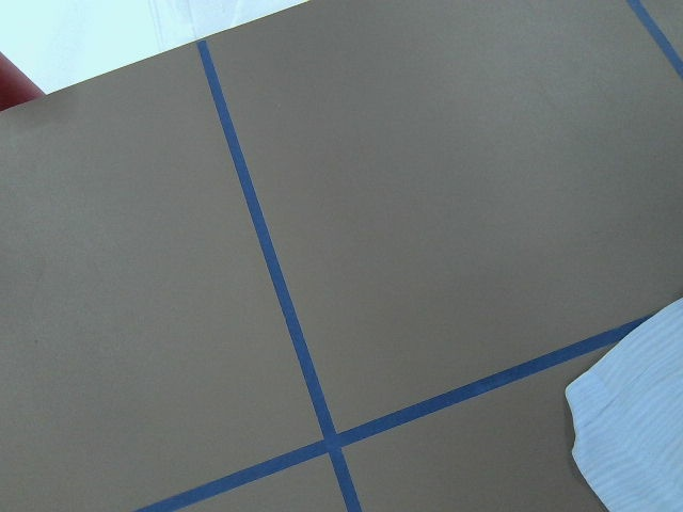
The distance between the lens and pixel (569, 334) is 15.0 inches.
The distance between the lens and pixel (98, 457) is 15.1 inches.
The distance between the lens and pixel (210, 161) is 17.7 inches.
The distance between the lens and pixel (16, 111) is 19.0 inches.
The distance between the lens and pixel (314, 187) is 17.1 inches.
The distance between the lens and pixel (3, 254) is 17.3 inches.
